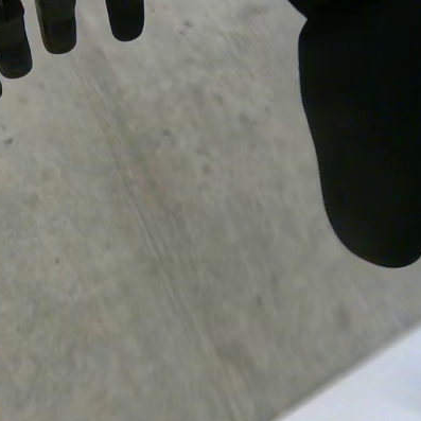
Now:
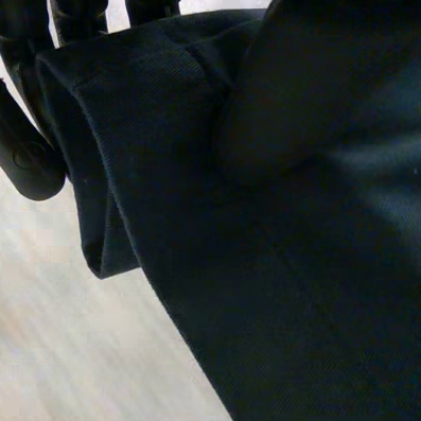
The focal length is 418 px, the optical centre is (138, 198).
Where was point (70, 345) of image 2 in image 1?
out of view
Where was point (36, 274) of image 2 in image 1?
out of view
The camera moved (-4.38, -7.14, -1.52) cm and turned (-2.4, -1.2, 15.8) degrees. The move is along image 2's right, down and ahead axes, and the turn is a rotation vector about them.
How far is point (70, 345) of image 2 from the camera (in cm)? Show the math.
In image 1: out of view, so can't triangulate
Estimated depth ≈ 52.8 cm
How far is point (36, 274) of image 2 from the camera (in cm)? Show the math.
In image 1: out of view, so can't triangulate
Estimated depth ≈ 54.4 cm
